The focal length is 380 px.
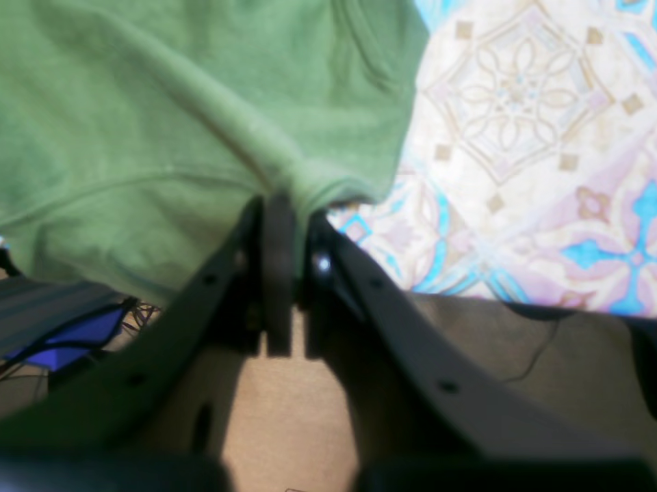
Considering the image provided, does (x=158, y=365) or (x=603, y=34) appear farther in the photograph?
(x=603, y=34)

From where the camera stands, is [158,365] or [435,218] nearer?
[158,365]

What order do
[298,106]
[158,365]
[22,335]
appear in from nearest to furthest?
[158,365] → [298,106] → [22,335]

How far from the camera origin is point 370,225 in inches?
7.43

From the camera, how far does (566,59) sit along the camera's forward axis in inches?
6.96

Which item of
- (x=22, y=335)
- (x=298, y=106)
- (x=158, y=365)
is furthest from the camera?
(x=22, y=335)

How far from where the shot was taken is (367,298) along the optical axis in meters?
0.078

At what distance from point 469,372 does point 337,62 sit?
14.4 cm

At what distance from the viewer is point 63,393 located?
51mm

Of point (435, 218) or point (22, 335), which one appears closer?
point (435, 218)

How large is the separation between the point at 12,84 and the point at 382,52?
0.171m

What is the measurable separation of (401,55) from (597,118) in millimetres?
93

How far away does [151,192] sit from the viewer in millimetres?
158

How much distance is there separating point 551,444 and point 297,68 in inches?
6.26

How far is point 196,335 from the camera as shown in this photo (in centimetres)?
6.5

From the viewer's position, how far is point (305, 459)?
804 mm

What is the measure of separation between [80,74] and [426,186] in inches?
6.66

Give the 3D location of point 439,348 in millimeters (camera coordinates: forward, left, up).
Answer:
(67, -19, -18)

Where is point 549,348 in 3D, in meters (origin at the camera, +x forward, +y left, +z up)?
(0.734, -0.403, -0.189)

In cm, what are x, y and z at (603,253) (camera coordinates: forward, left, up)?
(18.8, -12.7, -0.4)

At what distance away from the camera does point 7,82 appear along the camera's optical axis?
0.523 ft

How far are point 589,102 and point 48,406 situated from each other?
220mm

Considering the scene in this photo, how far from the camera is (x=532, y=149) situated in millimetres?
183
